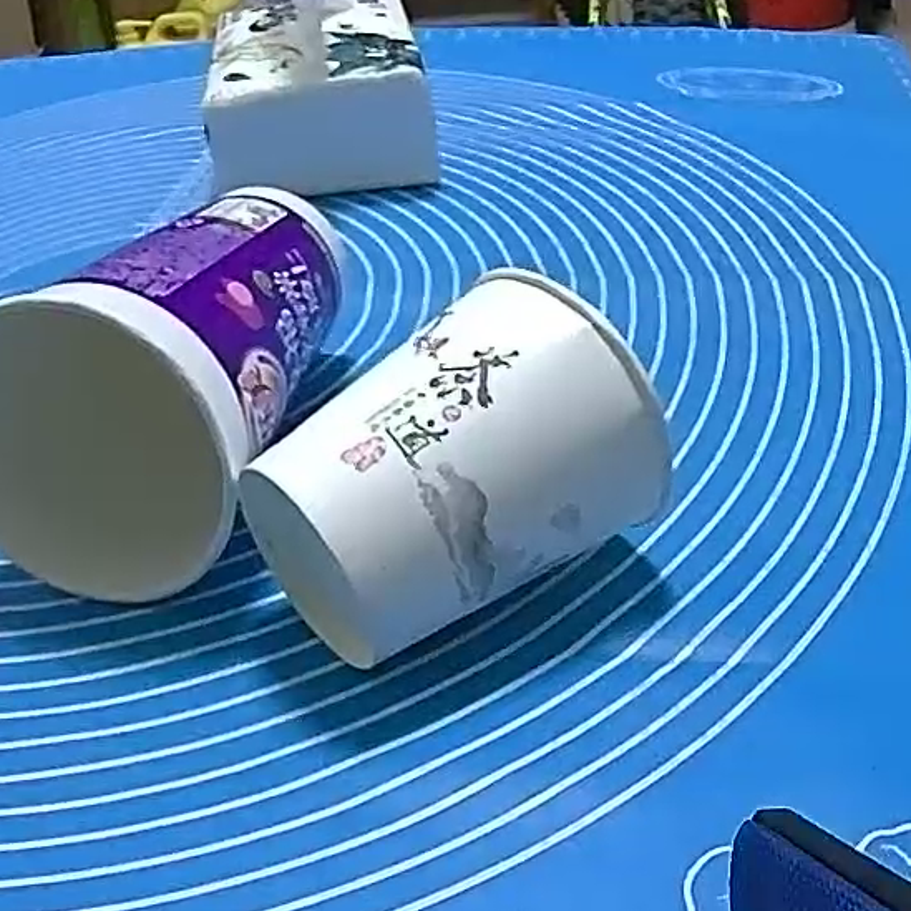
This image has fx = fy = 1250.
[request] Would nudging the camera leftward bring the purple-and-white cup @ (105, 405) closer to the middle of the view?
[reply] yes
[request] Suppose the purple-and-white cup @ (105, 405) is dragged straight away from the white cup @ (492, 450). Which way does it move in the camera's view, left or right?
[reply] left
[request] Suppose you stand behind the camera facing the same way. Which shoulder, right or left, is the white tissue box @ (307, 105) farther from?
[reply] right
